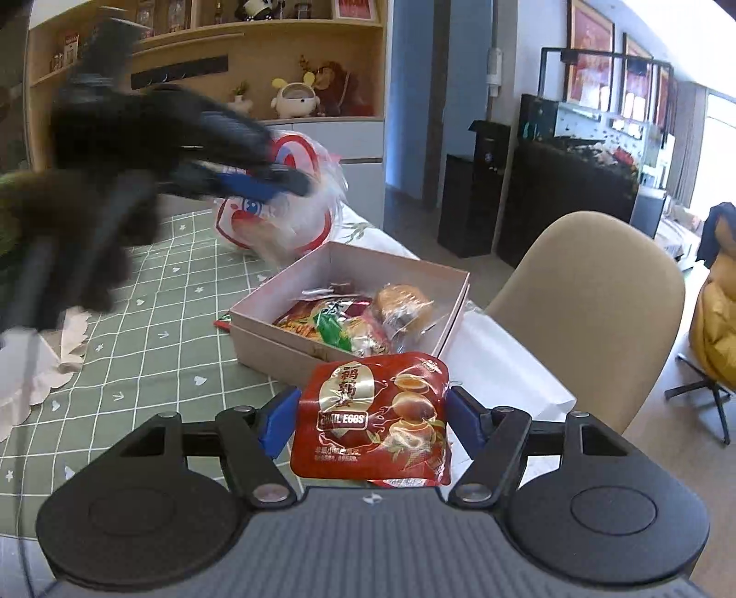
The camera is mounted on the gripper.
Looking at the picture, what's the actual width of the red foil quail-egg pouch?
=> I'd estimate 5.6 cm.
Which is closer: the red foil quail-egg pouch, the box near <269, 349>?
=> Should be the red foil quail-egg pouch.
